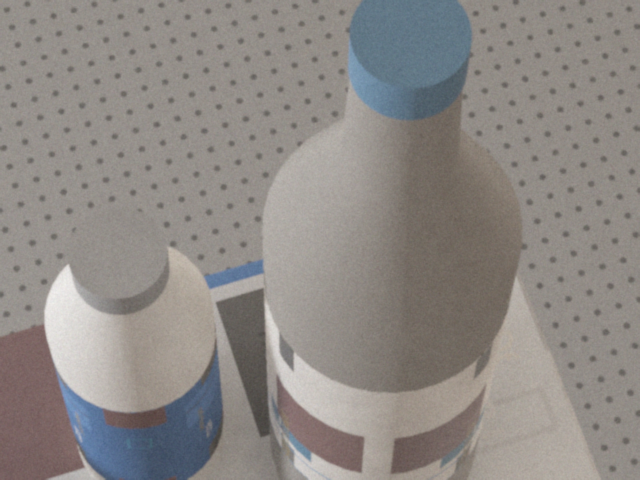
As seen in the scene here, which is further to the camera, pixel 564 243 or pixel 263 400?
pixel 564 243

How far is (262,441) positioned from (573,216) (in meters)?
1.088

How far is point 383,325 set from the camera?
0.626 m

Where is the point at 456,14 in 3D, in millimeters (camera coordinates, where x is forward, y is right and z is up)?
(545, 33, 55)

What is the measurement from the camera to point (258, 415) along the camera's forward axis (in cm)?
82.0

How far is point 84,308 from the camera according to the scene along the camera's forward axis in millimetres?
682

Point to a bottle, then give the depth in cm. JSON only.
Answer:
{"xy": [388, 264], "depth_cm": 61.0}

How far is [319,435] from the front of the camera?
2.359 feet

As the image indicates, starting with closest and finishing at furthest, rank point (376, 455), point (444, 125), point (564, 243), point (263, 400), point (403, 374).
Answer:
1. point (444, 125)
2. point (403, 374)
3. point (376, 455)
4. point (263, 400)
5. point (564, 243)

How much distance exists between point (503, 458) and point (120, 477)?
141 millimetres

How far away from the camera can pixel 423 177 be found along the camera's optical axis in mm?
583

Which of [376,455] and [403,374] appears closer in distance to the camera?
[403,374]

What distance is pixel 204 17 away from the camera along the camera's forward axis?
1.949m

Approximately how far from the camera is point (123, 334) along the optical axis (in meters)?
0.683

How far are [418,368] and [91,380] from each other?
0.372 ft

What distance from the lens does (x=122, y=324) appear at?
680mm

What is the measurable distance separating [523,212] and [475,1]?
0.681 ft

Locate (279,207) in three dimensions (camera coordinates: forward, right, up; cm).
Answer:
(63.7, -1.2, 0.9)
